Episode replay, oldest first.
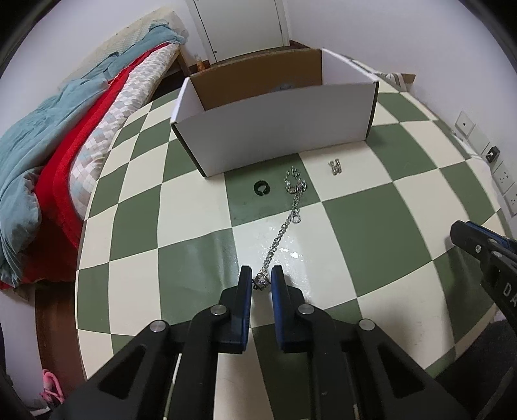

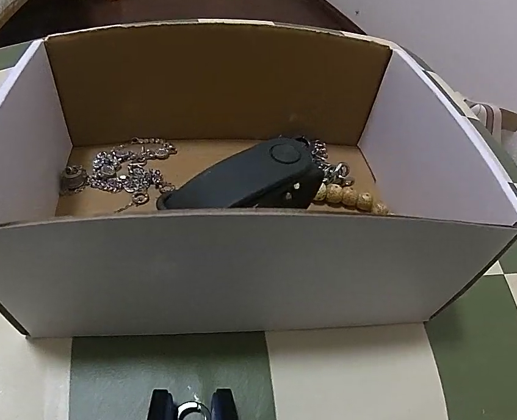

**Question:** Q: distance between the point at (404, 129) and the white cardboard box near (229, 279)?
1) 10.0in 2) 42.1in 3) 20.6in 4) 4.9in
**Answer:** 4

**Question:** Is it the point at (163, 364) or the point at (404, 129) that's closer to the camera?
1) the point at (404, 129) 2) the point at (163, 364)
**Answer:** 2

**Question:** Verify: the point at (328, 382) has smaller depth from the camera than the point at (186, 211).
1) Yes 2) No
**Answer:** 2

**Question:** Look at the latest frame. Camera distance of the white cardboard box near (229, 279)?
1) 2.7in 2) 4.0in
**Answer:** 2

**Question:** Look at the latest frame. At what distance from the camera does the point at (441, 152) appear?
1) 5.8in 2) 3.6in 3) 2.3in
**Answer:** 1

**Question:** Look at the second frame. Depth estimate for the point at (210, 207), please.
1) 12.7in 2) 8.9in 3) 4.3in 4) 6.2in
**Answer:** 3

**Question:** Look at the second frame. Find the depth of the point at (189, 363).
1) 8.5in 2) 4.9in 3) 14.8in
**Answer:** 2

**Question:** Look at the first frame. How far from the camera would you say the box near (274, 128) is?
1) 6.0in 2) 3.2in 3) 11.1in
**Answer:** 1

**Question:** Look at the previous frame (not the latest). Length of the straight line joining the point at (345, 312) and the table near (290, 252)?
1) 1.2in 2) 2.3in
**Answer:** 2

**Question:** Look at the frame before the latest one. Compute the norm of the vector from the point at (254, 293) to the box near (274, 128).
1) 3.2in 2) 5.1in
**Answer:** 2

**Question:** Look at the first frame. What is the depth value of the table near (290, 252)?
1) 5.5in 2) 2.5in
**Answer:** 1

